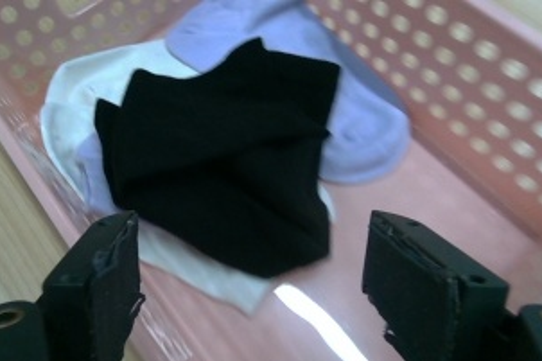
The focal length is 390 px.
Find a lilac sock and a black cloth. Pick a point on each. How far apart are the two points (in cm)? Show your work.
Lilac sock: pixel (368, 124), depth ≈ 24.1 cm
Black cloth: pixel (212, 139), depth ≈ 22.1 cm
Difference in the image plane ≈ 9.7 cm
Depth difference = 24.1 - 22.1 = 2.0 cm
Distance = √(difference in the image plane² + depth difference²) = √(9.7² + 2.0²) = 9.9 cm
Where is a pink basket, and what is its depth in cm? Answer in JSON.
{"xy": [494, 180], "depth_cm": 22.0}
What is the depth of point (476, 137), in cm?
21.4
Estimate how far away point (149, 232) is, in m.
0.225
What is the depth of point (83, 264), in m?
0.074
